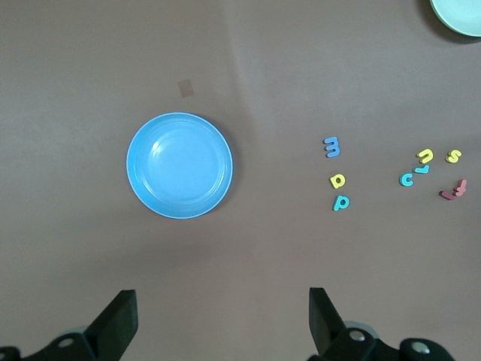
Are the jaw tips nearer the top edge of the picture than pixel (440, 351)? Yes
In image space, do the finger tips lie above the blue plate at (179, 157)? No
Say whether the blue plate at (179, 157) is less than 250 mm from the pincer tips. No
